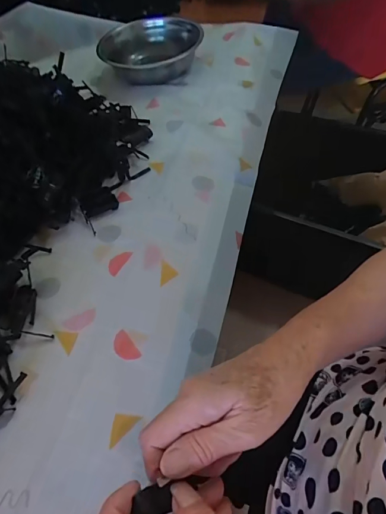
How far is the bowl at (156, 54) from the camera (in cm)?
71.3
